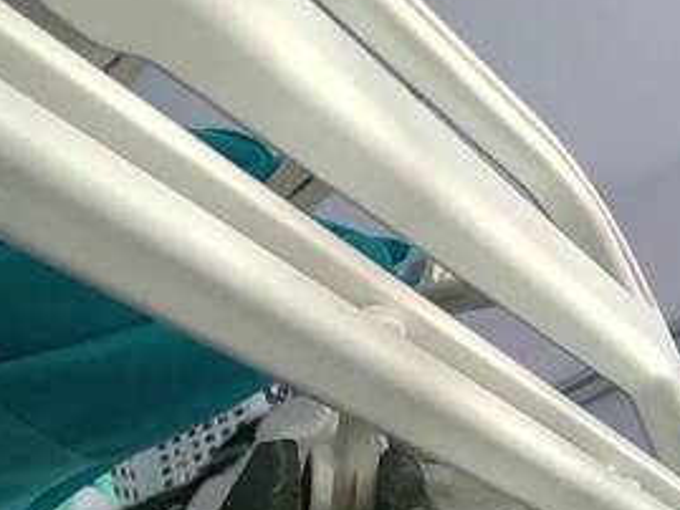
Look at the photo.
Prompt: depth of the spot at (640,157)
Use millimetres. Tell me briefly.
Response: The z-distance from the camera to the spot at (640,157) is 814 millimeters.

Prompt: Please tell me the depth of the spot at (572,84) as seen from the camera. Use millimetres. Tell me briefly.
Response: The camera sees the spot at (572,84) at a depth of 744 millimeters.

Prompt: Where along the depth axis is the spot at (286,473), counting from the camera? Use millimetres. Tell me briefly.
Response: The estimated depth of the spot at (286,473) from the camera is 129 millimeters.

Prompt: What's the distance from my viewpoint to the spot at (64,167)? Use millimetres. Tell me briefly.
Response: The distance from the camera to the spot at (64,167) is 87 millimeters.

